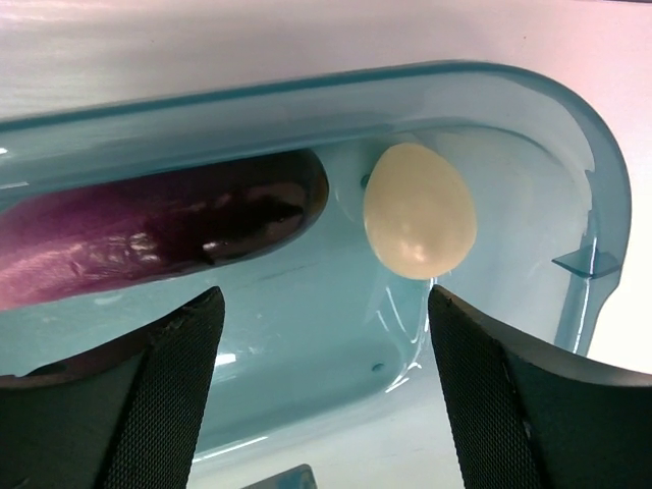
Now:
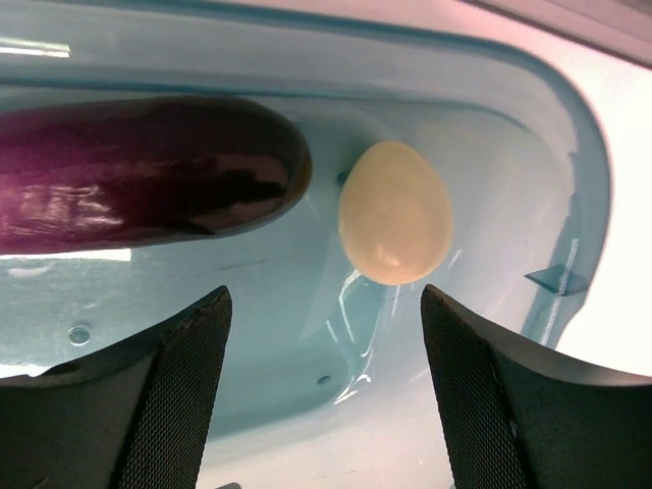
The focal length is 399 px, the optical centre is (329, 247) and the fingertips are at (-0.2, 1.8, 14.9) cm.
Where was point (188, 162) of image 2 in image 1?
[212, 201]
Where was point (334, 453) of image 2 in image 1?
[397, 434]
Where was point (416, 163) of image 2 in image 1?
[429, 161]
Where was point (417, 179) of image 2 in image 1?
[431, 177]
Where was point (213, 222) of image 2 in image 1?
[244, 247]
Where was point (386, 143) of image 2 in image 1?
[399, 145]
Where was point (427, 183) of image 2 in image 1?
[442, 180]
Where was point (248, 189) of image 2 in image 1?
[267, 215]
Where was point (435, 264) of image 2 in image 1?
[462, 255]
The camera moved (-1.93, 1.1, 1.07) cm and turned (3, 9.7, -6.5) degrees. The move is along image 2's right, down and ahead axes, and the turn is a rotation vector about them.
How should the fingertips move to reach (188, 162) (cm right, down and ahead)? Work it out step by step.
In image 1: (212, 201)
Lens distortion: small
Without the rotation = (212, 201) rotated by (-3, -9.7, 6.5) degrees = (140, 202)
Disparity in x = 140 − 188 = -48 px
Pixels from centre = 140 − 329 = -189 px
Depth = (focal length × move right − pixels from centre × move ahead) ÷ disparity = (399 × (-1.93) − (-189) × 1.07) ÷ (-48) = (-770.07 − (-202.23)) ÷ (-48) = -567.84 ÷ (-48) = 11.8 cm
Right of the camera = (x − centre x) × depth ÷ focal length = (188 − 329) × 11.8 ÷ 399 = -4.2 cm
Down from the camera = (y − centre y) × depth ÷ focal length = (162 − 247) × 11.8 ÷ 399 = -2.5 cm
From the fingertips = (right, down, depth) − fingertips = (-4.2, -2.5, 11.8) − (-0.2, 1.8, 14.9) = (-4.0, -4.3, -3.1) cm
Between the fingers? no
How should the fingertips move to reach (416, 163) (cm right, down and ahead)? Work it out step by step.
In image 1: (429, 161)
Lens distortion: small
Without the rotation = (429, 161) rotated by (-3, -9.7, 6.5) degrees = (367, 192)
Disparity in x = 367 − 416 = -49 px
Pixels from centre = 367 − 329 = 38 px
Depth = (focal length × move right − pixels from centre × move ahead) ÷ disparity = (399 × (-1.93) − 38 × 1.07) ÷ (-49) = (-770.07 − 40.66) ÷ (-49) = -810.73 ÷ (-49) = 16.5 cm
Right of the camera = (x − centre x) × depth ÷ focal length = (416 − 329) × 16.5 ÷ 399 = 3.6 cm
Down from the camera = (y − centre y) × depth ÷ focal length = (163 − 247) × 16.5 ÷ 399 = -3.5 cm
From the fingertips = (right, down, depth) − fingertips = (3.6, -3.5, 16.5) − (-0.2, 1.8, 14.9) = (3.8, -5.3, 1.6) cm
Between the fingers? no
